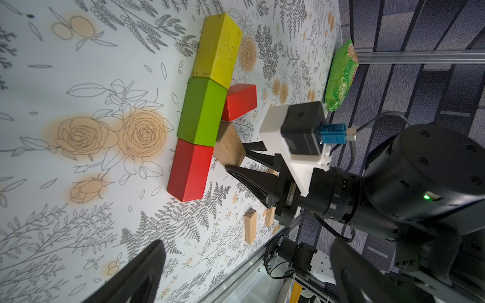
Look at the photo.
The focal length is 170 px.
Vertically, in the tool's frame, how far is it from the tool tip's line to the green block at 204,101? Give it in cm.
5.3 cm up.
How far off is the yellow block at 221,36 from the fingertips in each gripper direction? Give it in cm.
2.2 cm left; 10.6 cm up; 12.8 cm forward.
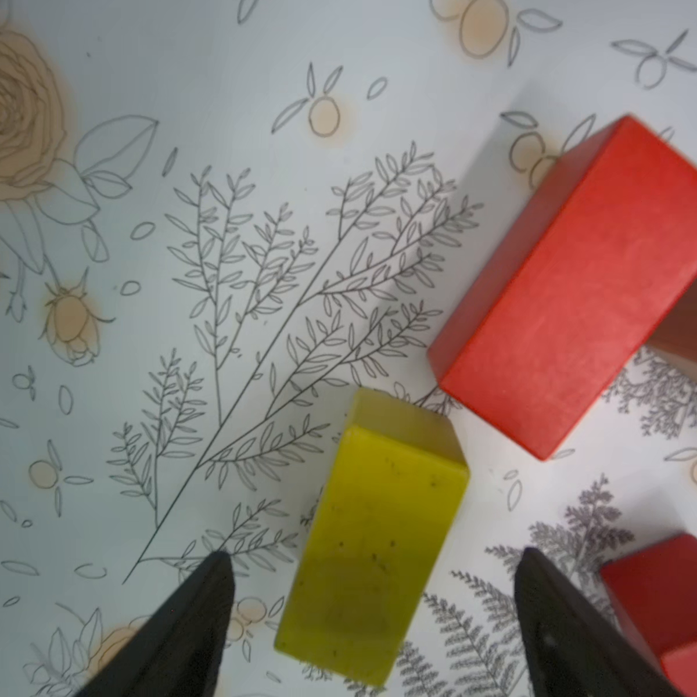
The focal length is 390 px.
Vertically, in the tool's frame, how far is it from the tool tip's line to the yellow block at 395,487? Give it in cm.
2.2 cm up.
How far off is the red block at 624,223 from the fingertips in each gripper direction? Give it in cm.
4.8 cm right; 7.4 cm up; 1.3 cm forward.
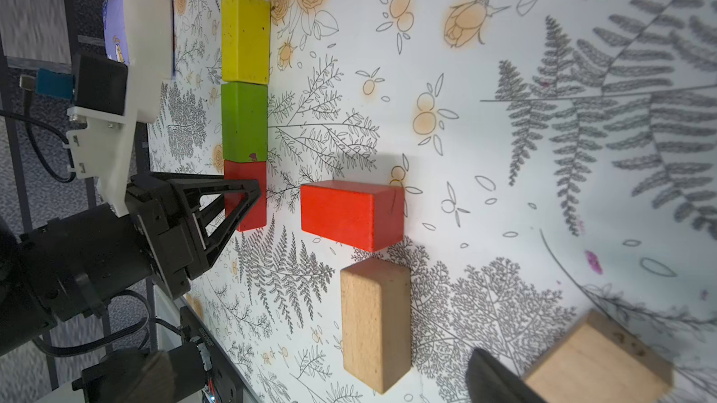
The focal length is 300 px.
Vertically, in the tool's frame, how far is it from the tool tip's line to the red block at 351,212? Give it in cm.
0.6 cm up.
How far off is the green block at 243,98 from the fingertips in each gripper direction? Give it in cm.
6.1 cm left; 4.2 cm up; 19.2 cm forward.
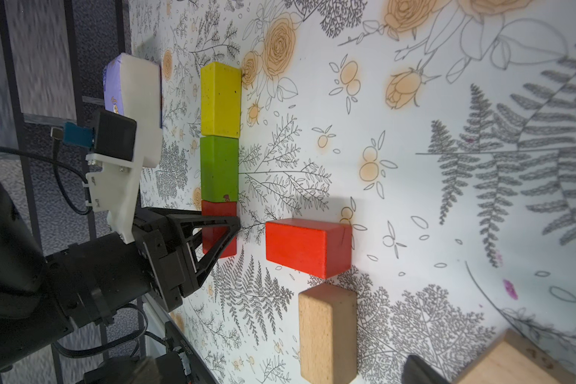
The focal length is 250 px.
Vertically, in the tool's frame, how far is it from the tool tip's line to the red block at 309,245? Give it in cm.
0.4 cm up.
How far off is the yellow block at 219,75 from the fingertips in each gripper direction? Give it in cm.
5.5 cm left; 10.0 cm up; 20.3 cm forward.
